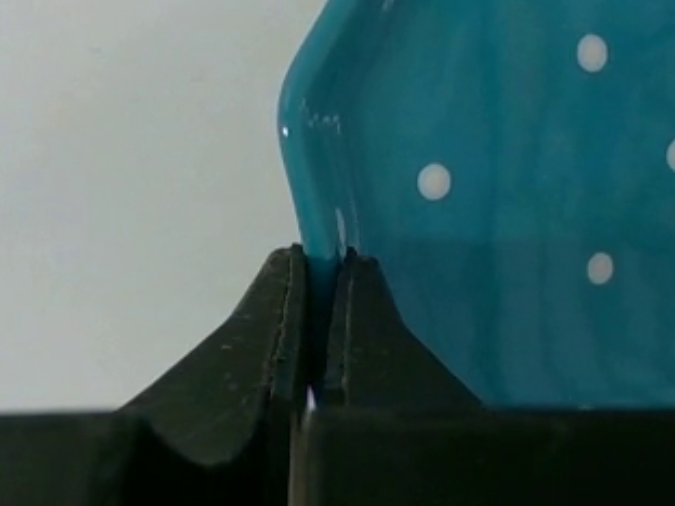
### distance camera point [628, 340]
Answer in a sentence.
It's about 7 in away.

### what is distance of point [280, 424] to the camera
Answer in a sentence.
I'd estimate 3 in.

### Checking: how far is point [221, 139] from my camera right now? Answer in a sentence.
It's roughly 11 in from the lens.

